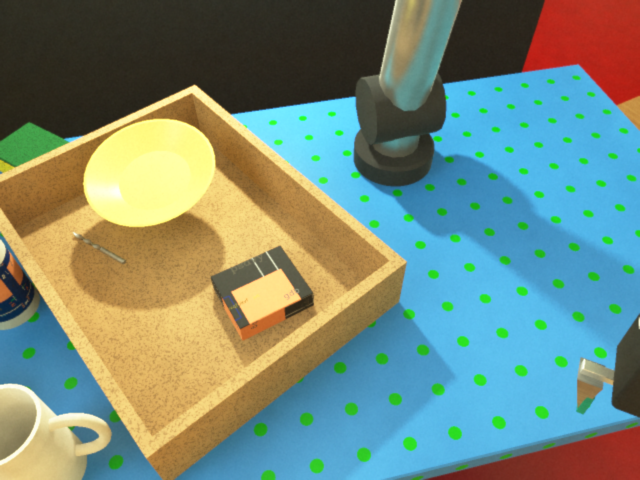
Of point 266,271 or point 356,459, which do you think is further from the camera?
point 266,271

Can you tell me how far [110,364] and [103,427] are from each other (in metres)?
0.116

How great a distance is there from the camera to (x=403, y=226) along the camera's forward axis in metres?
0.690

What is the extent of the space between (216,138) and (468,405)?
0.473 metres

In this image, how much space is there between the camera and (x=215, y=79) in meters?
0.960

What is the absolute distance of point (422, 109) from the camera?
0.659 m

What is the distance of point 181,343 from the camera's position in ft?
1.916

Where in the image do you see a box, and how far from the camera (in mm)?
(262, 292), 594 mm

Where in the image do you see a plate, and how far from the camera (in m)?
(149,172), 0.663 m

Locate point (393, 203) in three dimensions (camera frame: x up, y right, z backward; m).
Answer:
(0.047, 0.096, -0.715)

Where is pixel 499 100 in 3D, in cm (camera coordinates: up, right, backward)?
(21.6, 27.8, -85.1)

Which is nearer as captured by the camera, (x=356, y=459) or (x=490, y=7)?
(x=356, y=459)

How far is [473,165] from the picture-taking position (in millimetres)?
760

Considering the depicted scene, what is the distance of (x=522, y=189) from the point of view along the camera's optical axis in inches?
28.74

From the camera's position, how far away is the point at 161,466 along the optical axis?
466 mm

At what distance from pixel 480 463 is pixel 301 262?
286mm

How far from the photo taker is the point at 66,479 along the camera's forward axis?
477mm

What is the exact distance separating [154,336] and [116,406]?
0.129m

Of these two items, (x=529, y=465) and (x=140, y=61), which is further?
(x=529, y=465)
